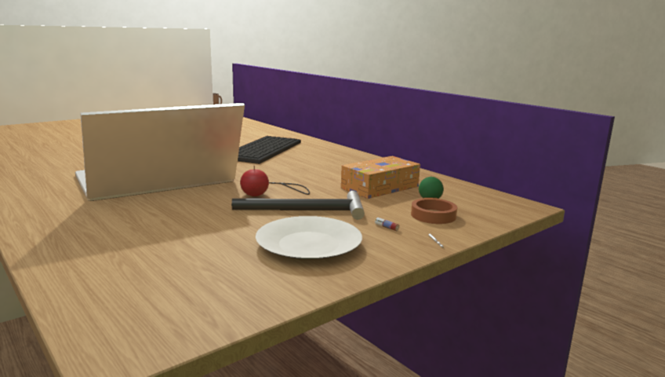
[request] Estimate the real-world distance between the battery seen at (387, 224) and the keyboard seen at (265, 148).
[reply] 0.66 meters.
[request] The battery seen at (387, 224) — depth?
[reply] 1.01 meters.
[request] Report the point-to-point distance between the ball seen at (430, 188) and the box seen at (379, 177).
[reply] 0.12 meters.
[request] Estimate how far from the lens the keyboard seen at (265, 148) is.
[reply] 1.56 meters.
